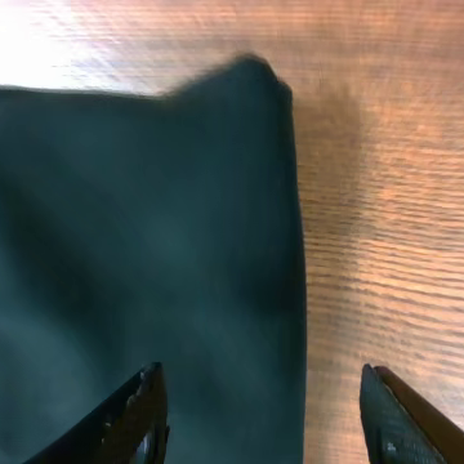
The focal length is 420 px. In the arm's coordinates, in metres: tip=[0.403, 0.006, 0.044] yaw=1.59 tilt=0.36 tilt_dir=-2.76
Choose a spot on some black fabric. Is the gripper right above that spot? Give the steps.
Black fabric: at (84, 237)
Spot straight below the gripper: (293, 315)
Error right in the image ≈ -0.081 m
Error up in the image ≈ 0.026 m
Image right, in the arm's axes = (cos(yaw), sin(yaw)) = (cos(1.59), sin(1.59)) = (-0.019, 1.000)
Image up, in the arm's axes = (-sin(yaw), cos(yaw)) = (-1.000, -0.019)
Move = error right · image right + error up · image up = -0.081 · (-0.019, 1.000) + 0.026 · (-1.000, -0.019) = (-0.024, -0.081) m
Goal = tip + move = (0.403, 0.006) + (-0.024, -0.081) = (0.379, -0.075) m
Distance to move = √((-0.024)² + (-0.081)²) = 0.084 m
Lined up (within 0.02 m)? 0.084 ≥ 0.02, so no
